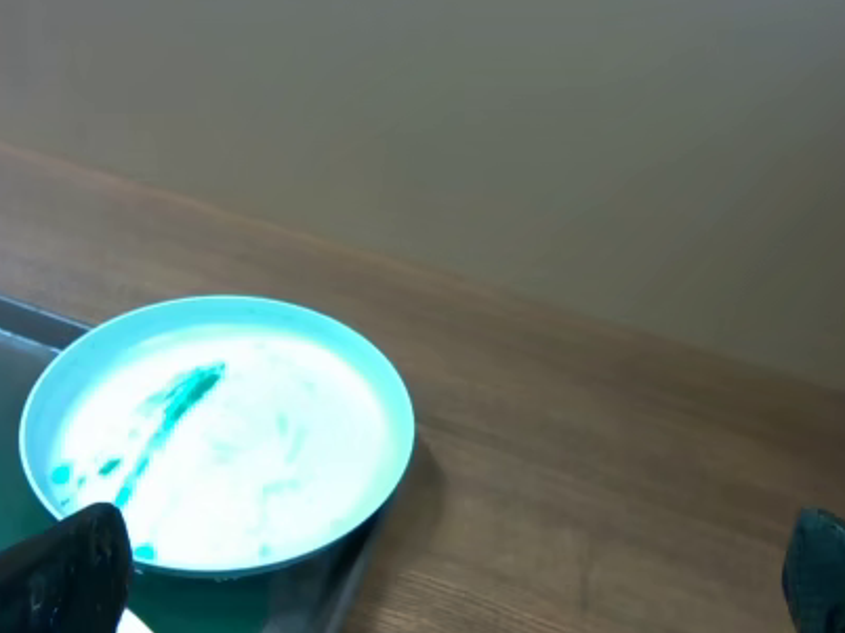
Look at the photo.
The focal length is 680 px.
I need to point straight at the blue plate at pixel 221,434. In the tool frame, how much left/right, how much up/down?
left 121 millimeters, then down 140 millimeters

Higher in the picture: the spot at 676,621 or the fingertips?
the fingertips

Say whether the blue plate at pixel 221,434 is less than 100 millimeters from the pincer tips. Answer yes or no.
no

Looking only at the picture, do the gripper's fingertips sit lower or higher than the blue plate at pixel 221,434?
lower

